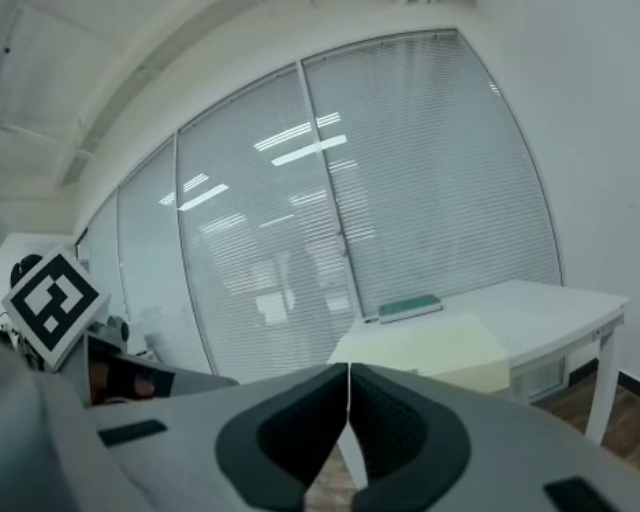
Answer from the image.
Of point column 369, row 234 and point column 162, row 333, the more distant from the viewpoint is point column 162, row 333.
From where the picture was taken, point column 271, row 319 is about 115.9 cm away.
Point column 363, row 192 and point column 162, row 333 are 194.5 cm apart.
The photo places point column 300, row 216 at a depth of 109.8 cm.
